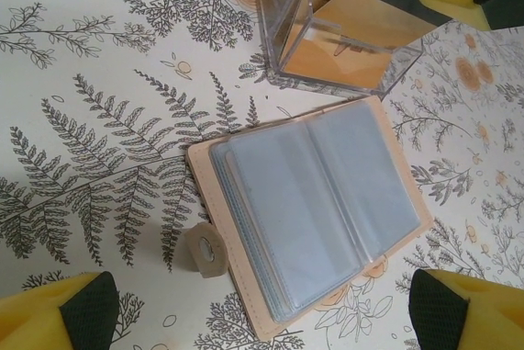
Describe the move, relative to the hand, that would put the fingertips at the tan folding card holder @ (266,326).
1) right by 0.3 centimeters, down by 8.1 centimeters, forward by 5.3 centimeters
2) right by 0.3 centimeters, up by 8.1 centimeters, forward by 5.3 centimeters
1) right by 0.3 centimeters, down by 8.1 centimeters, forward by 5.3 centimeters
